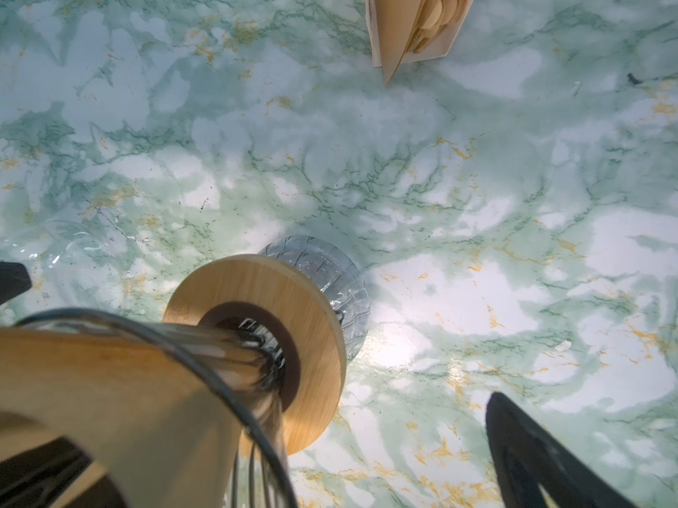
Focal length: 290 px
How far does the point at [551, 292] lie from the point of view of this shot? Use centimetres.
20.2 centimetres
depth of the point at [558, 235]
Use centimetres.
19.5 centimetres
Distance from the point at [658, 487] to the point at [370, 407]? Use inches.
8.5 inches
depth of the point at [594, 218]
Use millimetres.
188 millimetres
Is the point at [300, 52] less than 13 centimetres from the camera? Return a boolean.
False
